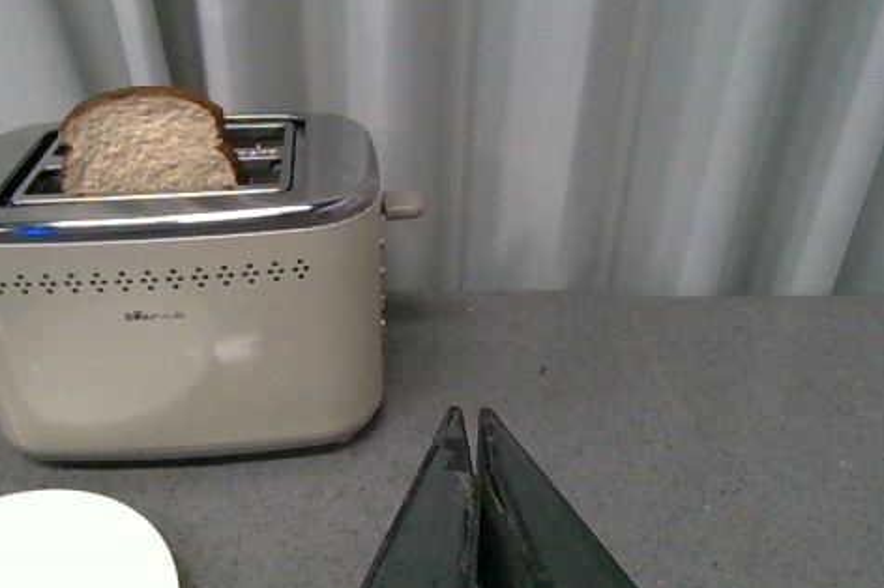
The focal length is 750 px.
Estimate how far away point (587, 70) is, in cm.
55.2
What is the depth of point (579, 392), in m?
0.535
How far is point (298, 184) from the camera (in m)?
0.414
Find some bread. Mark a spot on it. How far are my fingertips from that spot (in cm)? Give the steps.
Where the fingertips would meet: pixel (447, 427), depth ≈ 10.0 cm
Bread: pixel (145, 139), depth ≈ 41.8 cm
Forward = object depth − fingertip depth = 41.8 − 10.0 = 31.8 cm
Right of the fingertips ≈ -14.5 cm
Down from the fingertips ≈ -9.0 cm
Total distance = √(forward² + right² + down²) = √(31.8² + (-14.5)² + (-9.0)²) = 36.1 cm
